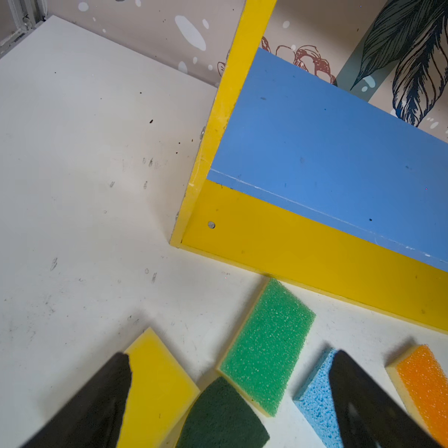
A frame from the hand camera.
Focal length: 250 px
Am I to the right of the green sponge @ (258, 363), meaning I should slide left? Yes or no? No.
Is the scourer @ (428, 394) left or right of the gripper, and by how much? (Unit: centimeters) 24.6 to the right
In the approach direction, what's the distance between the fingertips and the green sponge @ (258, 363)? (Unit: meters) 0.106
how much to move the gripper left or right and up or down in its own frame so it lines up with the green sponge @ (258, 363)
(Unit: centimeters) 3.3 to the right / 15.0 down
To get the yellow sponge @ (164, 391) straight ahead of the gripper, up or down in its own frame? down
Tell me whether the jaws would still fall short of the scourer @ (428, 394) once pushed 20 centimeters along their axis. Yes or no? No.
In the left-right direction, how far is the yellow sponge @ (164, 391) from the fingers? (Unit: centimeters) 5.3 to the left
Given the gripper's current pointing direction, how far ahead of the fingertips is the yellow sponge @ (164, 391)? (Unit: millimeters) 68
